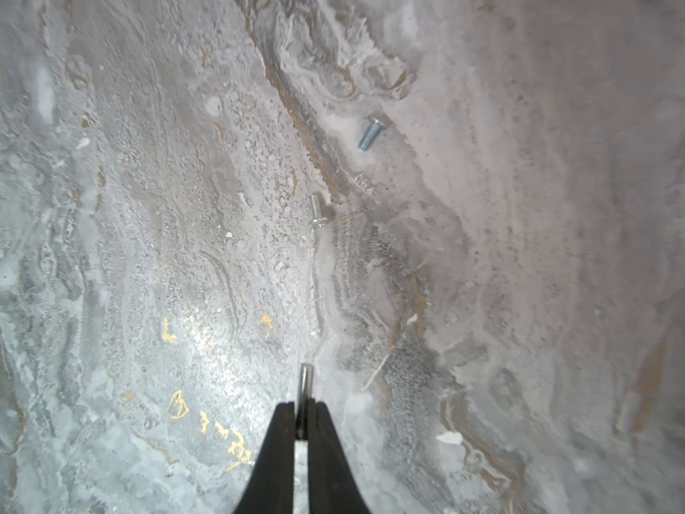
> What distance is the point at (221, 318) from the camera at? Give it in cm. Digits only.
16.0
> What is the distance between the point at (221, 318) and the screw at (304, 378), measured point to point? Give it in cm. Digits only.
8.8
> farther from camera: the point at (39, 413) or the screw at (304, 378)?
point at (39, 413)
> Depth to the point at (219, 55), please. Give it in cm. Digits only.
15.7
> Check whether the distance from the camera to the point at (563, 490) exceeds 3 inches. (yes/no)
Yes.
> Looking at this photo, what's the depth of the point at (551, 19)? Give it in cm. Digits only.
15.8
